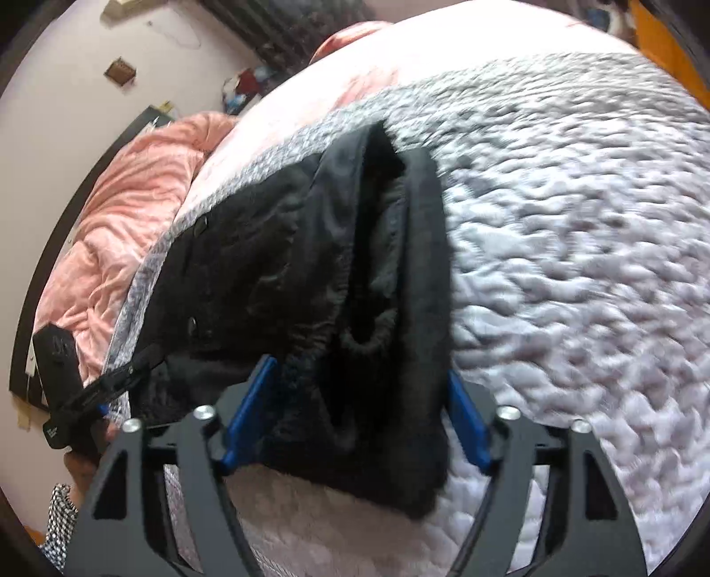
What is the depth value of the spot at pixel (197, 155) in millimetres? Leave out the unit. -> 931
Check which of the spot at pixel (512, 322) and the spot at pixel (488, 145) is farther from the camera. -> spot at pixel (488, 145)
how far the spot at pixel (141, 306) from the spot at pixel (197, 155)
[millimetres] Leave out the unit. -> 721
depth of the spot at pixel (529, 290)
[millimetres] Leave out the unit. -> 126
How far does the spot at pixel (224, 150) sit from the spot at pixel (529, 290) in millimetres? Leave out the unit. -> 1055
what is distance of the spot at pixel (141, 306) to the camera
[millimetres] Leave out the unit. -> 602
